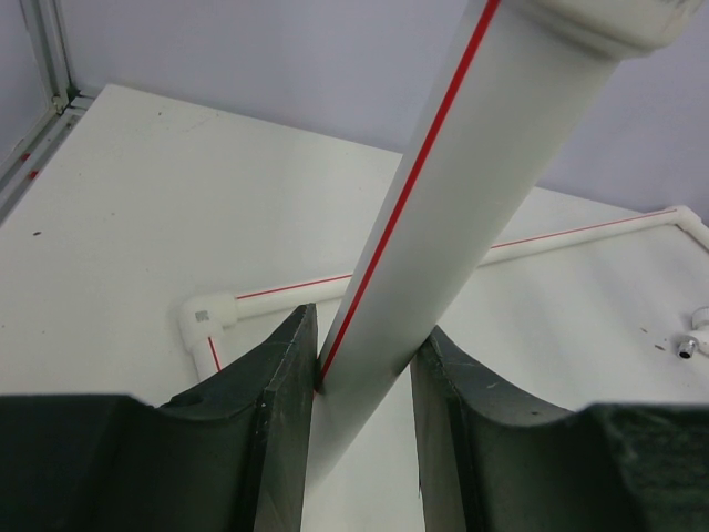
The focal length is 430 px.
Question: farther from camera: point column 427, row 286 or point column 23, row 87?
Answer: Probably point column 23, row 87.

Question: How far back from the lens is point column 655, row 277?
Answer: The camera is 26.5 in from point column 655, row 277.

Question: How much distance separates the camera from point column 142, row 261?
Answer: I'd say 16.8 in.

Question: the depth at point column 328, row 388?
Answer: Its depth is about 5.2 in.

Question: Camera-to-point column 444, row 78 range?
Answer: Depth: 3.0 in.

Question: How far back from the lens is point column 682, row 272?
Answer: 27.9 in or so.

